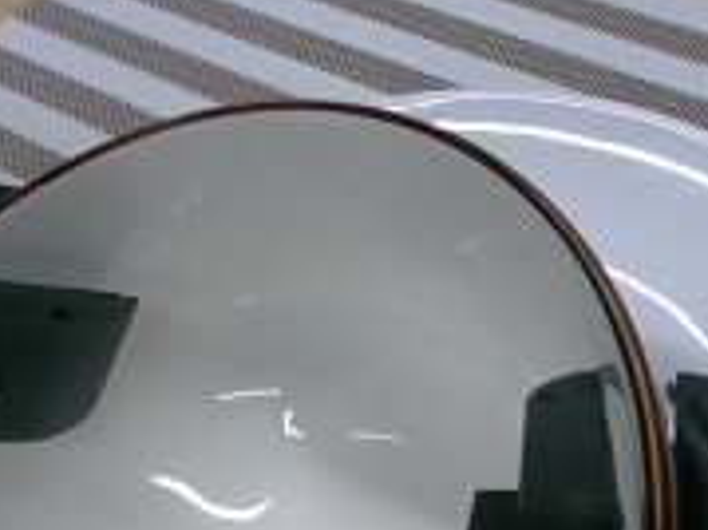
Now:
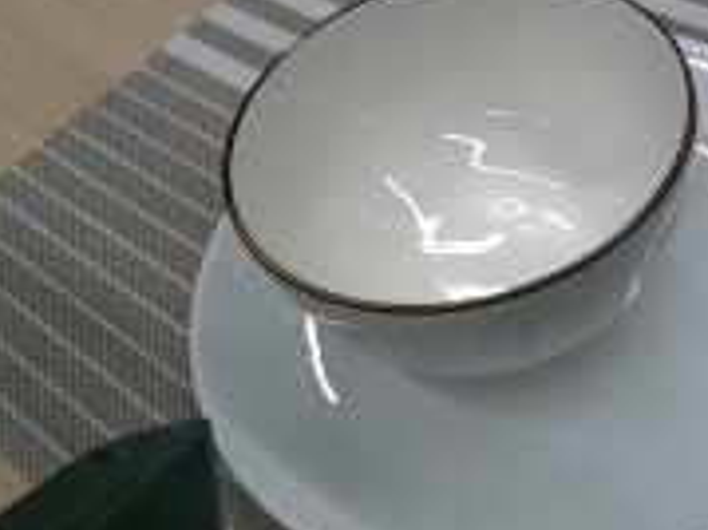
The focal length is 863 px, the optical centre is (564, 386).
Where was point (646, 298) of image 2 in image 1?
out of view
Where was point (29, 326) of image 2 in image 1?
out of view
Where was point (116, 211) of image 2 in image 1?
out of view
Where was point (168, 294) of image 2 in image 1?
out of view
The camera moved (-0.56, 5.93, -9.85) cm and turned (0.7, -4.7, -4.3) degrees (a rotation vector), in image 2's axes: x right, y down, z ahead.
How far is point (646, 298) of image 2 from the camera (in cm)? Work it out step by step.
Same point in image 1: out of view, so can't triangulate
Depth by eye ≈ 25.2 cm
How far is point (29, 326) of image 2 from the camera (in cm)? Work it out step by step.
Same point in image 1: out of view, so can't triangulate
Depth by eye ≈ 28.5 cm
